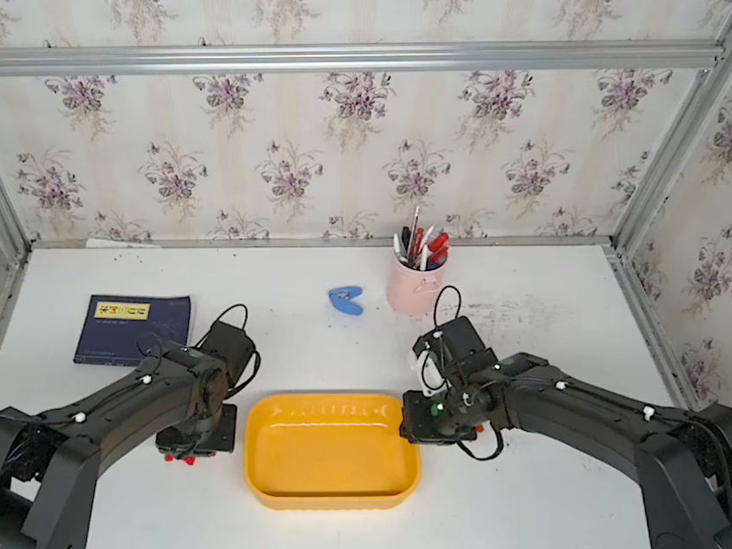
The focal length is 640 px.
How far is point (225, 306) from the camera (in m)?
1.13
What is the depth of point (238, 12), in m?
0.94
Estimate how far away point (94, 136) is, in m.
1.09
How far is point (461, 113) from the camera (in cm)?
107.5
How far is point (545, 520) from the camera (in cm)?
89.0
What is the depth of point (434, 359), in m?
0.78
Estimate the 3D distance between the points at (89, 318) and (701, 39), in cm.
107.3
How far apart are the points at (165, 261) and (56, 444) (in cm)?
74.4
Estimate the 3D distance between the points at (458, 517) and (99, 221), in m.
0.83
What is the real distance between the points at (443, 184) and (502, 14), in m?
0.32
